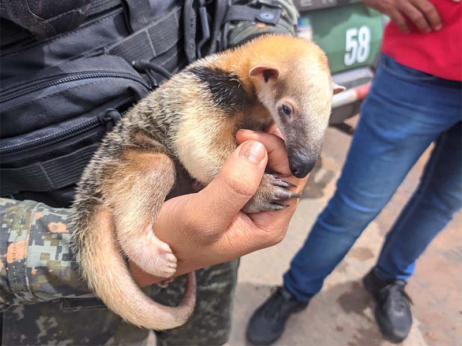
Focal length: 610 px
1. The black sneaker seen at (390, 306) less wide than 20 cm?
Yes.
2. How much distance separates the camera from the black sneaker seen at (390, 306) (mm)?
1593
